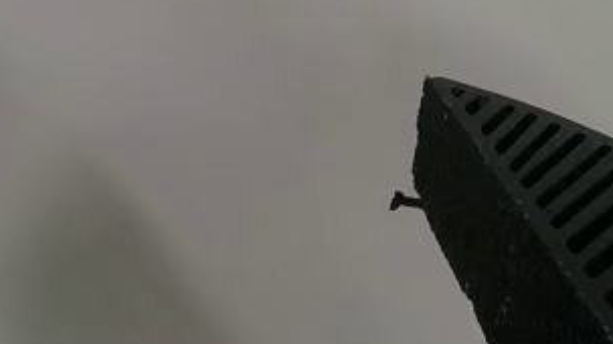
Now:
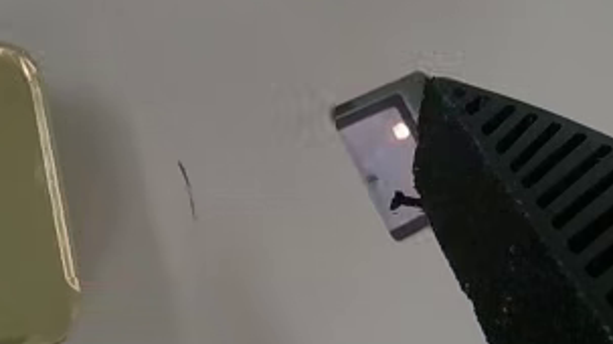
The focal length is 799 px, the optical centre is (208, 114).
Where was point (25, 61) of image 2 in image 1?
out of view
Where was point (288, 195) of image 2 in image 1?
out of view
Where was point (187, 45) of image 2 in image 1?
out of view
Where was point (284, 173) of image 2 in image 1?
out of view
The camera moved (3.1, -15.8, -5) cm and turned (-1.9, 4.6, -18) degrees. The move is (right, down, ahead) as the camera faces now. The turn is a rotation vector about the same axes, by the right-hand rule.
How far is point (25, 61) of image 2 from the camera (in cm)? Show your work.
Match in image 1: out of view, so can't triangulate
Depth by eye ≈ 25.2 cm
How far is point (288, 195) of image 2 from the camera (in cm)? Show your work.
Match in image 1: out of view, so can't triangulate
Depth by eye ≈ 31.5 cm
